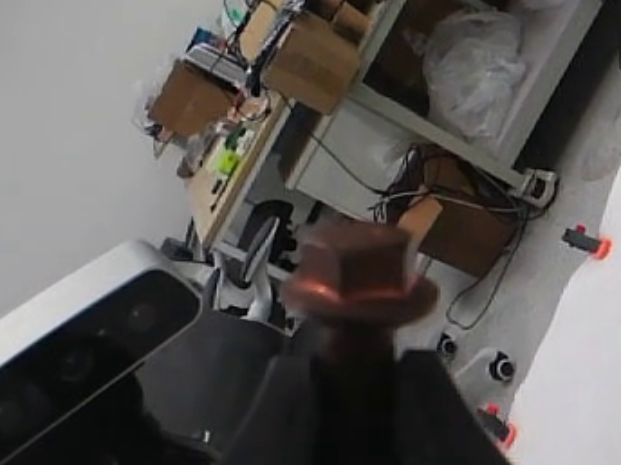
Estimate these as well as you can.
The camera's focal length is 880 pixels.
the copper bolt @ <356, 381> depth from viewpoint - 0.1 meters
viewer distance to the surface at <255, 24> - 2.9 meters
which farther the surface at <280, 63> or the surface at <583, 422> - The surface at <280, 63>
